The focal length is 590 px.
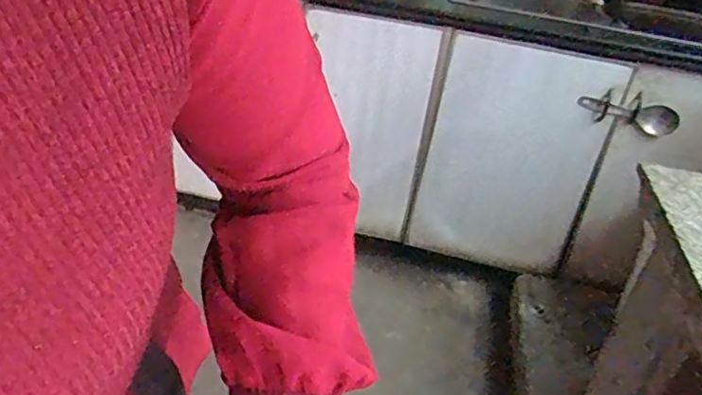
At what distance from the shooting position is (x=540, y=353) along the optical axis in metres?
1.448

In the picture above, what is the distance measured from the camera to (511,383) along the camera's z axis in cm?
142.4

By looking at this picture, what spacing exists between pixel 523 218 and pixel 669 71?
487 millimetres

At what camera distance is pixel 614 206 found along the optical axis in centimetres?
144.1

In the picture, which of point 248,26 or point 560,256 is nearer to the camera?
point 248,26

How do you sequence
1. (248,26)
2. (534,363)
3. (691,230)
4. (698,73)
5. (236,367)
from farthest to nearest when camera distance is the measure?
1. (534,363)
2. (698,73)
3. (691,230)
4. (236,367)
5. (248,26)

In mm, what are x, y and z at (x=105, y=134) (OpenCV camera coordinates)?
(-86, -23, 204)

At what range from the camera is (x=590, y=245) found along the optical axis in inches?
59.30

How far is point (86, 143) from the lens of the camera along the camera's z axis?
19.9 cm

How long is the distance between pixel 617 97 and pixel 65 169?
4.368 ft

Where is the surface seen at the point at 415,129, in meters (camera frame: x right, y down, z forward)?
(0.160, -0.174, 1.480)

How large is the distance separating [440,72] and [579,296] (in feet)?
2.145

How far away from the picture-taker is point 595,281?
1.525 m

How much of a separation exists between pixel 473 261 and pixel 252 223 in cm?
136.2

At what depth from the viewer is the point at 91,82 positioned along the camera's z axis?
0.632 feet

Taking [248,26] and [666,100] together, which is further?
[666,100]

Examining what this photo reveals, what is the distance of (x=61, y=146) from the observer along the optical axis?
0.193m

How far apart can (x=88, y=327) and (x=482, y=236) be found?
54.60 inches

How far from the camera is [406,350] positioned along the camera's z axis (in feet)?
5.038

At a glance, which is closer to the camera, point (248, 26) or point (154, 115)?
point (154, 115)

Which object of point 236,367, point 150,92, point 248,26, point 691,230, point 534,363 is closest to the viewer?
point 150,92

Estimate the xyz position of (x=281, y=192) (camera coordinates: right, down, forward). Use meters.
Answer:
(-0.042, -0.004, 0.357)

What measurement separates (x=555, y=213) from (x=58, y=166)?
4.764 feet
